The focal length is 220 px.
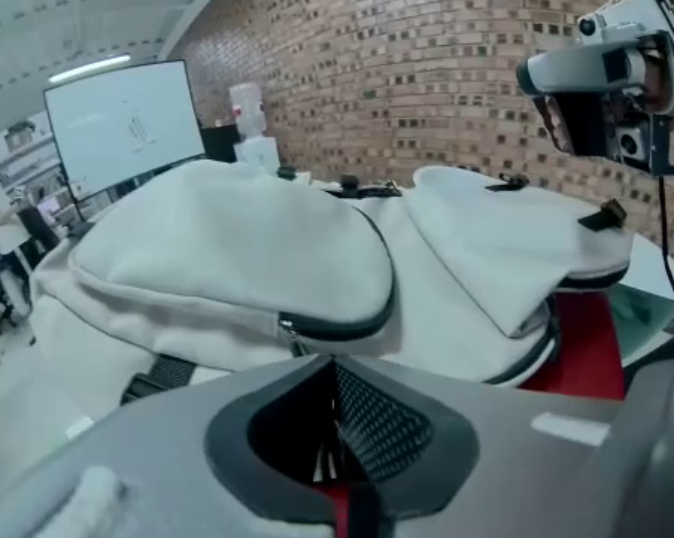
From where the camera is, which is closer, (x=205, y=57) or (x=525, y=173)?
(x=525, y=173)

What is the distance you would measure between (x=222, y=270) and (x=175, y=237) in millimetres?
49

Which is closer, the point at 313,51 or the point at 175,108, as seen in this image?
the point at 313,51

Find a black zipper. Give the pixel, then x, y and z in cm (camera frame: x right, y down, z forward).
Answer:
[348,330], at (0.7, 4.0, 14.7)

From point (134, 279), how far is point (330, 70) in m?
1.619

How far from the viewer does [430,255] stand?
0.826ft

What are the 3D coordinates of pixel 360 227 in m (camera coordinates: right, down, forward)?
(0.029, -0.051, 0.272)

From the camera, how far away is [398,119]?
1.098 meters

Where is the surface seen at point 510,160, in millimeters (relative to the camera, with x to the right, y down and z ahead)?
(868, -513, 881)

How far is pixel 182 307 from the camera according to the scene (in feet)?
0.402

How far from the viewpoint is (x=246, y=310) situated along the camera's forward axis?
0.131 m

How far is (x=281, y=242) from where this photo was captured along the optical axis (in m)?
0.185

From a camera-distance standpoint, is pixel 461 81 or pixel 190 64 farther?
pixel 190 64

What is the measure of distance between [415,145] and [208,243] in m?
1.323

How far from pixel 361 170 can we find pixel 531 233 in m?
1.431

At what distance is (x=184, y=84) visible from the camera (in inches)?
50.75

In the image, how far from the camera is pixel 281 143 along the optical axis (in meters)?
1.744

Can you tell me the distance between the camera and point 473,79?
756mm
